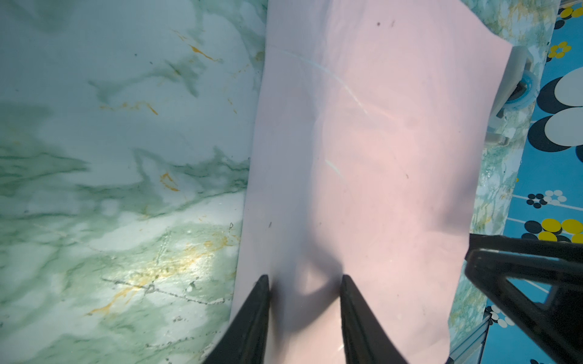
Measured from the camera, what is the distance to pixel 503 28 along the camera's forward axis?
1.012 feet

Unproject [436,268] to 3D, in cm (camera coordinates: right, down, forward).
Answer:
(8.5, 6.0, 13.2)

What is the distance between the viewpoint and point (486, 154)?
352 millimetres

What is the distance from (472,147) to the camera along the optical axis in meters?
0.129

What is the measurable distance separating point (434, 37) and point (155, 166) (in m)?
0.159

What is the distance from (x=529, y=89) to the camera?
24.8 cm

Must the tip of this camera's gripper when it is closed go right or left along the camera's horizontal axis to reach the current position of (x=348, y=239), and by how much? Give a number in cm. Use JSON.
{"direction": "right", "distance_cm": 2.1}

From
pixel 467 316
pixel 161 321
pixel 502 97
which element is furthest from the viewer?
pixel 467 316

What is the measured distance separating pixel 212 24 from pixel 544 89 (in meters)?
0.712

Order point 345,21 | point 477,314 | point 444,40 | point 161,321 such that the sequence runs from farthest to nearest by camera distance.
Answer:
point 477,314, point 161,321, point 444,40, point 345,21

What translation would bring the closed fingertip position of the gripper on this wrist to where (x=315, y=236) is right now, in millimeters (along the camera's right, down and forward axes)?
(5, -25, -12)

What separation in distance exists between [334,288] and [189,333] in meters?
0.117

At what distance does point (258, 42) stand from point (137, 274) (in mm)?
149

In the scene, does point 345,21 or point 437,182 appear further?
point 437,182

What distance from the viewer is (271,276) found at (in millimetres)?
95

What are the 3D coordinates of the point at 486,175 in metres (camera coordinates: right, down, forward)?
(0.327, 0.012, 0.368)

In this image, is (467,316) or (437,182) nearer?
(437,182)

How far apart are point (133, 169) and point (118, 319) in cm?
8.1

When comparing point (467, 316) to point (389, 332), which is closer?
point (389, 332)

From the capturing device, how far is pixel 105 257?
109 mm

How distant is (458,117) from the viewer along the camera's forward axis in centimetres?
11.8

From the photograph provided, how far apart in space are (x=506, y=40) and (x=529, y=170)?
0.330 m

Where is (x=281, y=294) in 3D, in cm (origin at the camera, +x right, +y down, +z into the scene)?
(-1.0, 4.9, 8.6)

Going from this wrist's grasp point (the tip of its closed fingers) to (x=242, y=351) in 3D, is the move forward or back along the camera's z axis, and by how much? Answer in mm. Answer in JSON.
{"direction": "back", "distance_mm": 37}

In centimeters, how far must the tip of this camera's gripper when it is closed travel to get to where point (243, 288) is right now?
6.0

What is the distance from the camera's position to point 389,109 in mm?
91

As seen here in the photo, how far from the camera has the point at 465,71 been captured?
117mm
